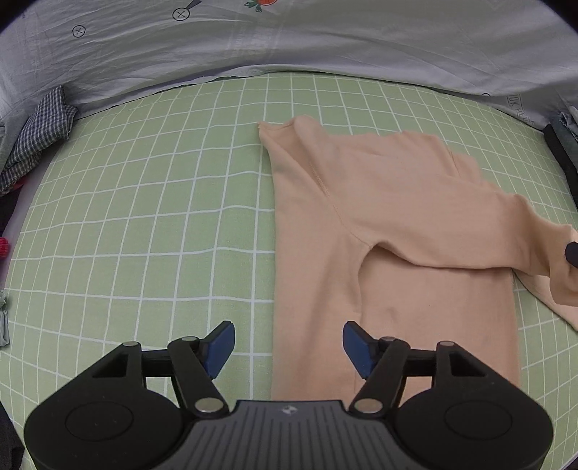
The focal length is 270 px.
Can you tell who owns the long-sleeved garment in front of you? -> No, I can't tell.
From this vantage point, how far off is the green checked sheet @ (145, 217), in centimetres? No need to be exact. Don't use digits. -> twenty-seven centimetres
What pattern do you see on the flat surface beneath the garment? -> It has a grid pattern of thin, pale lines on green.
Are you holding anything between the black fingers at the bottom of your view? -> No, the fingers are spread open and don't appear to be holding anything.
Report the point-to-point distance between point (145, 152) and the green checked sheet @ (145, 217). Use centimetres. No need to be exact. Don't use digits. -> eleven centimetres
